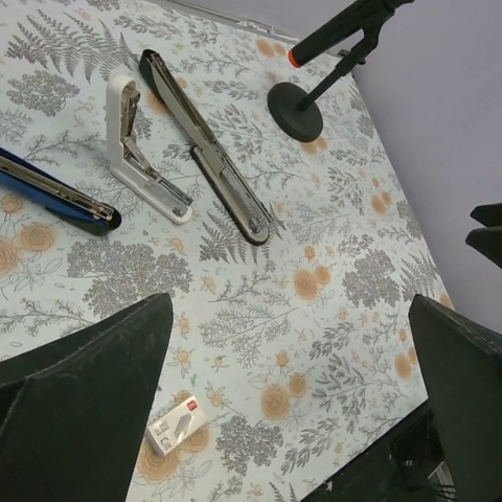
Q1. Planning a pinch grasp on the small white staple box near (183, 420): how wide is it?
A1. Roughly 3.0 centimeters.

